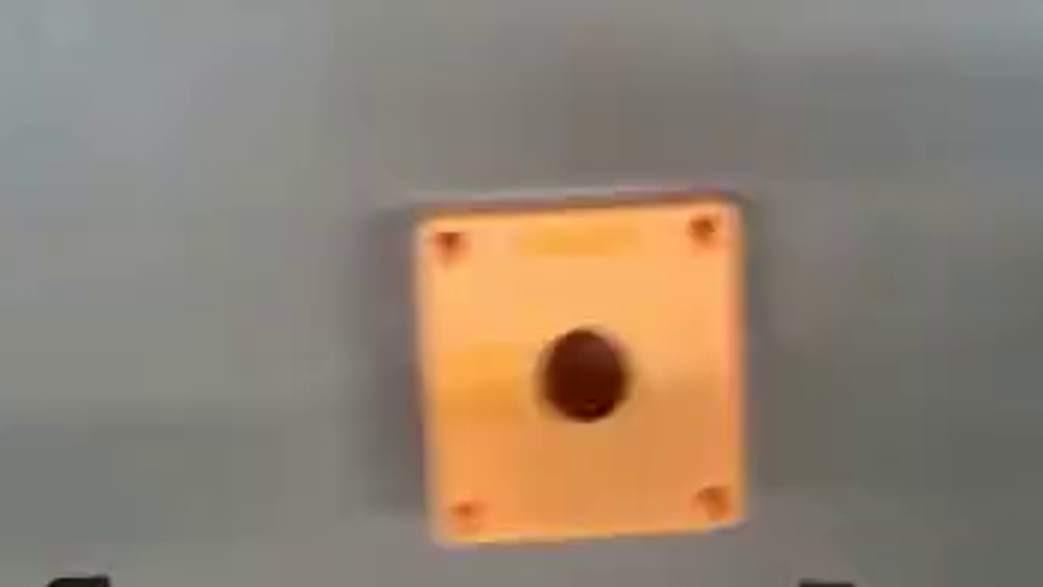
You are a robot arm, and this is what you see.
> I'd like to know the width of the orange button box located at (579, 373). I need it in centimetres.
7.3 centimetres
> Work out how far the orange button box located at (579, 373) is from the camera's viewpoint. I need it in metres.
0.265 metres
